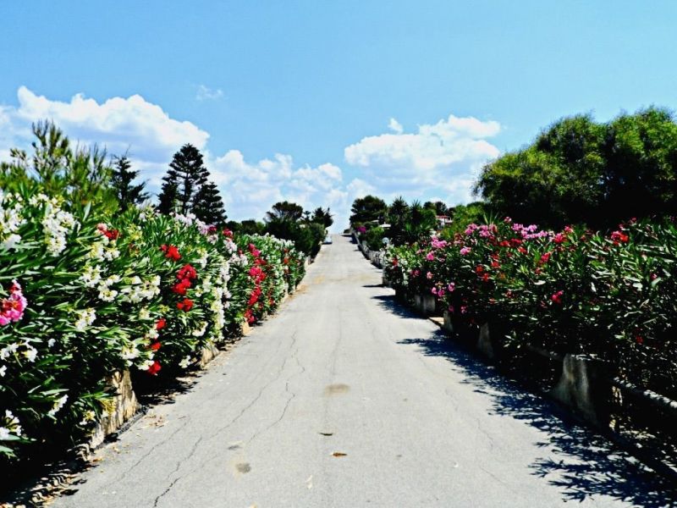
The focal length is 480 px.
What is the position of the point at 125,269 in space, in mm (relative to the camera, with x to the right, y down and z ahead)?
(-2392, 176, 5383)

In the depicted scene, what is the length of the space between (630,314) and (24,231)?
572 centimetres

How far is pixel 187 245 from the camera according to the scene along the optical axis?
311 inches

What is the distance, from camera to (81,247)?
443cm

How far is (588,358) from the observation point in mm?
5969

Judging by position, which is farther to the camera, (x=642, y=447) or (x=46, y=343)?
(x=642, y=447)

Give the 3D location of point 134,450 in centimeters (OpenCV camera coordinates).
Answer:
(-224, 214, 524)

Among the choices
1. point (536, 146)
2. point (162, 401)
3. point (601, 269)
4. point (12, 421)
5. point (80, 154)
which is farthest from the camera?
point (536, 146)

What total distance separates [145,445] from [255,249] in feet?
34.9

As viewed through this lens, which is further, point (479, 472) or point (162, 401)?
point (162, 401)

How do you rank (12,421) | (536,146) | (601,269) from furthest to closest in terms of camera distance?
(536,146)
(601,269)
(12,421)

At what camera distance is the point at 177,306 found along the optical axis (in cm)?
695

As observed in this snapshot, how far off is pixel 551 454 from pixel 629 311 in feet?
5.66

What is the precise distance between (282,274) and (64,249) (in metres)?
17.0

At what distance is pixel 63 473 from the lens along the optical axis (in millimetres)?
4516

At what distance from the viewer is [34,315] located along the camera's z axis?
3.74m

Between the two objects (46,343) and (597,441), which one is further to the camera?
(597,441)

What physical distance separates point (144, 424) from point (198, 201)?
7555 cm

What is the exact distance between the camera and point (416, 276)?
59.5 feet

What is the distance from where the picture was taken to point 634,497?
13.5 feet

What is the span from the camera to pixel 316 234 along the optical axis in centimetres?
7431

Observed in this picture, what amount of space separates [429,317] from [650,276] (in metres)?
11.4

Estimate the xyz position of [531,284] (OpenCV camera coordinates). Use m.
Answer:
(3.01, 0.48, 7.49)
